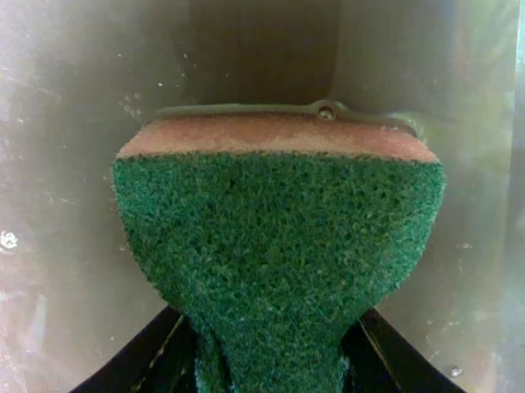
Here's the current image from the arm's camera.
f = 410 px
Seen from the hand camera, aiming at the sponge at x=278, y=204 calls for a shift up.
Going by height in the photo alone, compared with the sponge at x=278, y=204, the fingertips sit lower.
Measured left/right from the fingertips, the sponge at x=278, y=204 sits 2 mm to the right.
